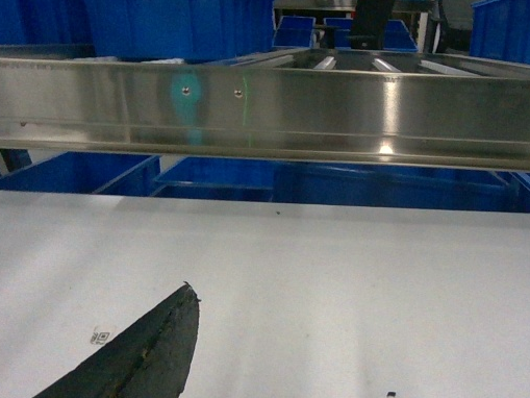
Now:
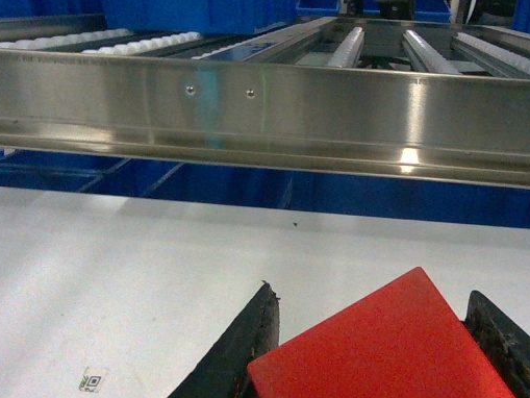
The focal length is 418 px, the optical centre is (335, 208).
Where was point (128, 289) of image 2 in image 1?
[129, 266]
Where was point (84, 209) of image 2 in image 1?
[84, 207]
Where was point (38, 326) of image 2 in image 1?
[47, 297]
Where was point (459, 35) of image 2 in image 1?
[423, 63]
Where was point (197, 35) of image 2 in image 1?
[181, 61]
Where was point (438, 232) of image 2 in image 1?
[405, 216]
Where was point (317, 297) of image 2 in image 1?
[298, 267]
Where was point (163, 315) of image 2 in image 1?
[162, 285]
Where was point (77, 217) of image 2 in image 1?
[77, 212]
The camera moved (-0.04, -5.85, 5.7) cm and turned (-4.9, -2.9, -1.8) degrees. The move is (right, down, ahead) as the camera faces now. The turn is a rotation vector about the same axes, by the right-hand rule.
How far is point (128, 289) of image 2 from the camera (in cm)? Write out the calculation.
In image 1: (129, 266)
Lens distortion: small
Corrected for the turn = (129, 266) rotated by (4.9, 2.9, 1.8) degrees = (155, 223)
Parallax in y = 223 - 289 = -66 px
Pixels from centre = 223 - 208 = 15 px
Depth = (focal length * move down - pixels from centre * move ahead) / parallax = (418 * (-5.85) - 15 * 5.7) / (-66) = (-2445.3 - 85.5) / (-66) = -2530.8 / (-66) = 38.3 cm
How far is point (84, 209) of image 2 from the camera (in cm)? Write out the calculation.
In image 1: (84, 207)
Lens distortion: small
Corrected for the turn = (84, 207) rotated by (4.9, 2.9, 1.8) degrees = (112, 164)
Parallax in y = 164 - 209 = -45 px
Pixels from centre = 164 - 208 = -44 px
Depth = (focal length * move down - pixels from centre * move ahead) / parallax = (418 * (-5.85) - (-44) * 5.7) / (-45) = (-2445.3 - (-250.8)) / (-45) = -2194.5 / (-45) = 48.8 cm
